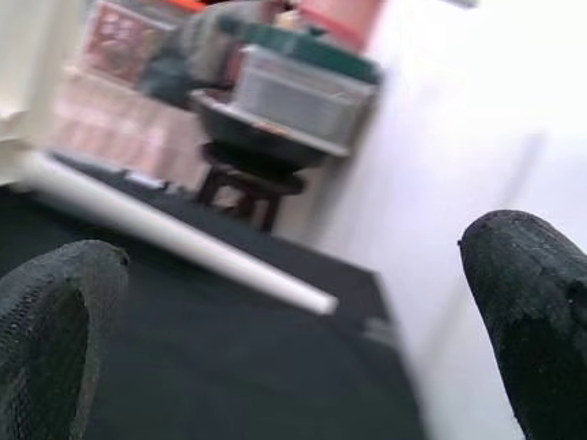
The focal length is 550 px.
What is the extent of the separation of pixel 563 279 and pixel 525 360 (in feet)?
0.048

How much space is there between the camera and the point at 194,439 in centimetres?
38.1

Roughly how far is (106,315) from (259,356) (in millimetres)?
433

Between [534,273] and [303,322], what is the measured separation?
1.729 ft

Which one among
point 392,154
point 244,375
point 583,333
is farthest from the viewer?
point 392,154

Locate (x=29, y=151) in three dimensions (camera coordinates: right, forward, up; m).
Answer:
(-0.294, 0.591, 0.075)

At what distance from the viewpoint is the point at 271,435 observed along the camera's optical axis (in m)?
0.419

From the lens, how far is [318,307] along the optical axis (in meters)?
0.628

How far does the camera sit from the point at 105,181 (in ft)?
2.391

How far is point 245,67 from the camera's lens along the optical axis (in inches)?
44.57

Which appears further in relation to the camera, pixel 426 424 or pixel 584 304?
pixel 426 424

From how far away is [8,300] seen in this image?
0.227ft

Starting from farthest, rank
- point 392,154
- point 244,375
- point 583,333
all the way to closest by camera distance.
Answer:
1. point 392,154
2. point 244,375
3. point 583,333

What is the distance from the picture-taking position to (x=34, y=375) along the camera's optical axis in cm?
6.6

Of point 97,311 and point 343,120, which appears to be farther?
point 343,120

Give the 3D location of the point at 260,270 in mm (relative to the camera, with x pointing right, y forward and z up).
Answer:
(-38, 624, -56)

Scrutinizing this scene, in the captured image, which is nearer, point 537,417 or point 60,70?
point 537,417

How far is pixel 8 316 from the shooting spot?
0.218 ft

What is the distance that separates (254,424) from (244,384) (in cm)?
4.5

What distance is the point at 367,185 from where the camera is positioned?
102.4 cm

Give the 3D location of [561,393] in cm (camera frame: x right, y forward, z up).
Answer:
(3.4, 7.5, -2.2)

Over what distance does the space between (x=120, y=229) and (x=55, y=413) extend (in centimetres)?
56.9
